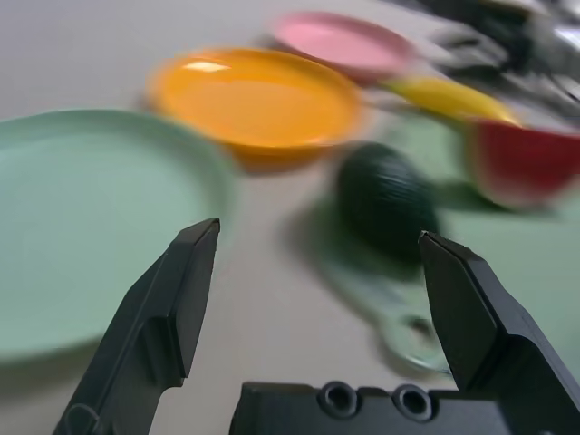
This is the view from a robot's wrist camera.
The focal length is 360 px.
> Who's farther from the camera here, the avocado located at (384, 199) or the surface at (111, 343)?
The avocado located at (384, 199) sits farther back.
